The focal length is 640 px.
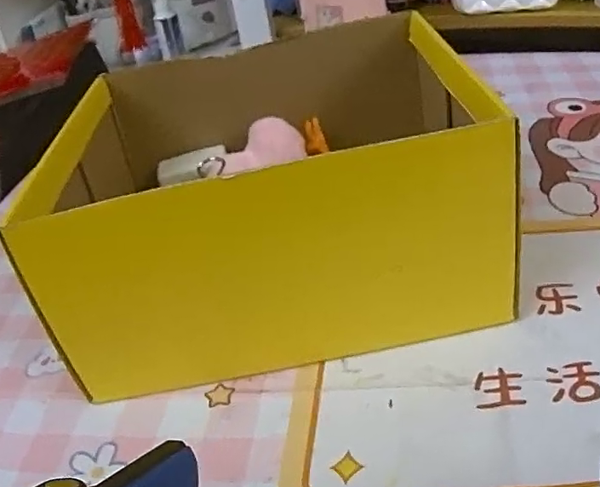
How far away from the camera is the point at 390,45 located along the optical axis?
45.1cm

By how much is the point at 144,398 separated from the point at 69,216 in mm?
117

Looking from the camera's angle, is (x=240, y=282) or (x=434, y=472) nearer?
(x=434, y=472)

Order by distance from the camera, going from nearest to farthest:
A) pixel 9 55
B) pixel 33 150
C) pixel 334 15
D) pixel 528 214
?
1. pixel 528 214
2. pixel 334 15
3. pixel 33 150
4. pixel 9 55

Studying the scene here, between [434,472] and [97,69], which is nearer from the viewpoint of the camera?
[434,472]

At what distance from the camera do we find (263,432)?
0.995 feet

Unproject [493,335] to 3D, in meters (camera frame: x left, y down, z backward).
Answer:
(-0.102, 0.048, -0.325)

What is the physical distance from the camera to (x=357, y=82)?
46.5 cm

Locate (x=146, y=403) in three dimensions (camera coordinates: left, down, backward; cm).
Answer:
(8.6, 8.5, -33.4)

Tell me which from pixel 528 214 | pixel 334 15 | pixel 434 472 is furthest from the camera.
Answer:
pixel 334 15

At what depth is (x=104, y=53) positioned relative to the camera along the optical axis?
2.862 feet

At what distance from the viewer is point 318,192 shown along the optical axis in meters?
0.274

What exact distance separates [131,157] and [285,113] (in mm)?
125

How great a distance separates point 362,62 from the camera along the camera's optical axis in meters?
0.457

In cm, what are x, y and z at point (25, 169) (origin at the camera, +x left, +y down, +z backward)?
(30.9, -8.6, -66.3)

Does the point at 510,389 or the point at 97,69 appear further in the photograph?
the point at 97,69

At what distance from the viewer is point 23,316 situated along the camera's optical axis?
0.431 metres

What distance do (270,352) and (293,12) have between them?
60.1cm

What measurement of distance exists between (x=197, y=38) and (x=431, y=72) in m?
0.557

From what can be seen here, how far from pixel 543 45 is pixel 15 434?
0.686m

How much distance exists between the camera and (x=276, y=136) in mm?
444

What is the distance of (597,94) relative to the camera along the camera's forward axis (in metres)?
0.560

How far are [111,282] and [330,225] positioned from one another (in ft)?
0.351
